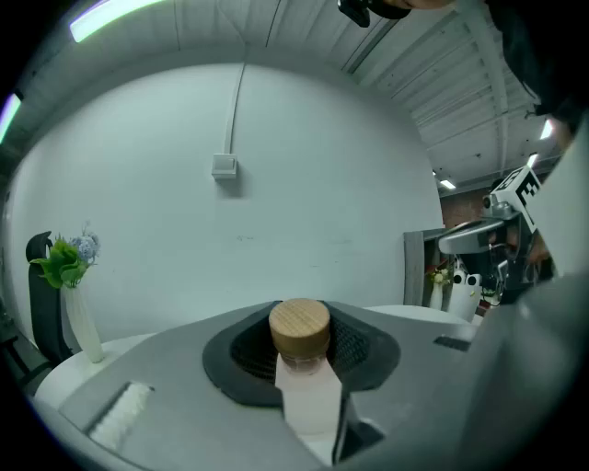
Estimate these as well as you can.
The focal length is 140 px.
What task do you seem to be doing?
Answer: I seem to be handling an object with a round wooden top.
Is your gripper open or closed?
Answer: It appears to be closed around the object with the wooden top.
From where the camera stands, is the spot at <263, 154> or the spot at <380, 162> closer?
Answer: the spot at <263, 154>
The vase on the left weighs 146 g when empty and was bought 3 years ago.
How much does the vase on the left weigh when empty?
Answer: The vase on the left weighs 146 g when empty.
Please tell me the depth of the spot at <300, 333> as seen from the camera.
Answer: 6.5 centimeters
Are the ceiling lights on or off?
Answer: On
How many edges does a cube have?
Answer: 12 edges
Is the spot at <337, 143> set back farther from the camera than the spot at <225, 271>? (Y/N)
Answer: Y
